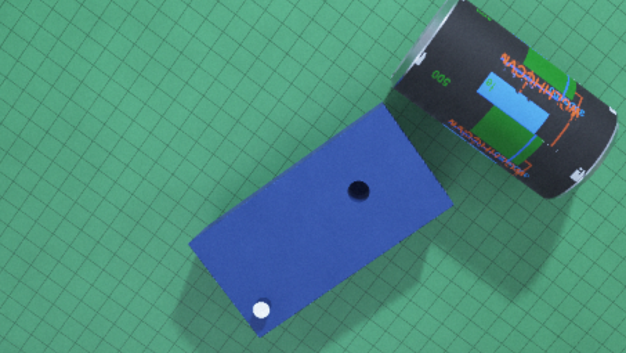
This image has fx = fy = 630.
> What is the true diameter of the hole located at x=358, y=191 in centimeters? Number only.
1.3
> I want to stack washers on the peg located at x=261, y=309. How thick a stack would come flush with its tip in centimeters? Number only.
0.8
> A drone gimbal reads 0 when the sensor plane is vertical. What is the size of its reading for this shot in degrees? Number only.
79
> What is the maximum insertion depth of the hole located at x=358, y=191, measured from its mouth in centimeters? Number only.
2.3
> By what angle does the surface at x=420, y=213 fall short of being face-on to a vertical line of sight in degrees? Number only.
0
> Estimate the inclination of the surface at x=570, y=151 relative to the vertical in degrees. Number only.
83
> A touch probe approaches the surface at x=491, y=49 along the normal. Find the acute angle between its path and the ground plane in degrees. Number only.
62
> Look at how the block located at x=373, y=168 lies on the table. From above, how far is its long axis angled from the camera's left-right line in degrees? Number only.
36
